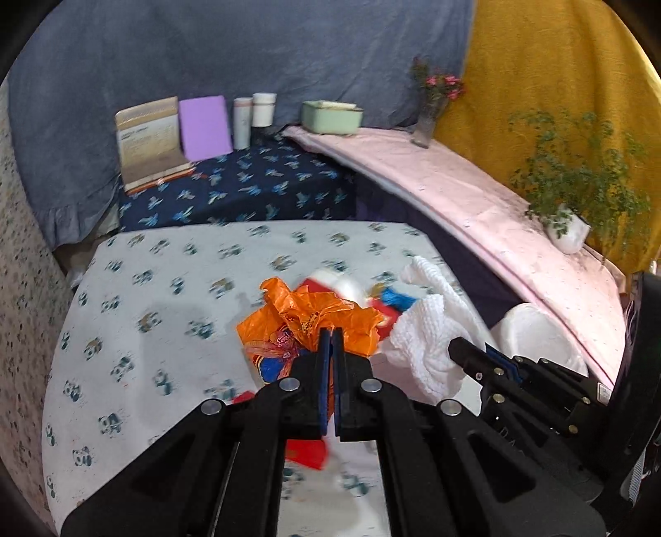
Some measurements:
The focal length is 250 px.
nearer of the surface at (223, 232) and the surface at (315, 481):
The surface at (315, 481)
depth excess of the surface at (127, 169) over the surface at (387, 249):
6.9 centimeters
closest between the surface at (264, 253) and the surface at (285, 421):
The surface at (285, 421)
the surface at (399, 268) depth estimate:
41.5 centimeters
